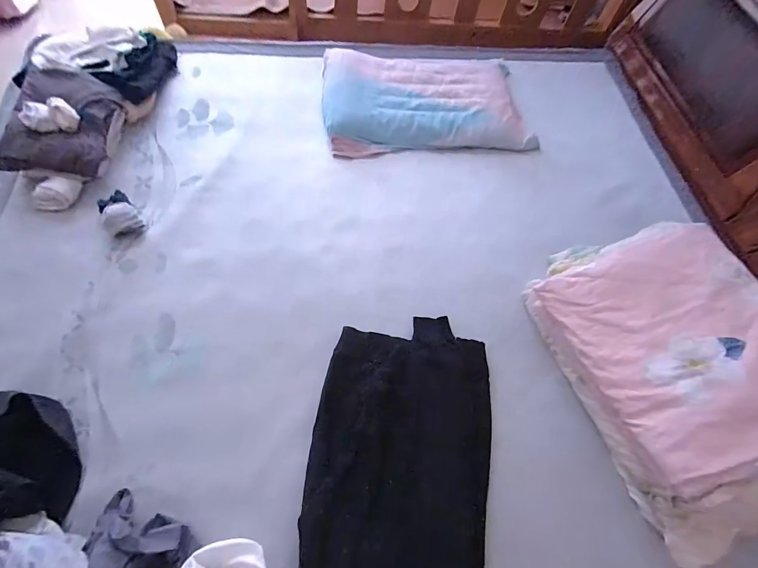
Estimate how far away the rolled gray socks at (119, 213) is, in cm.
87.4
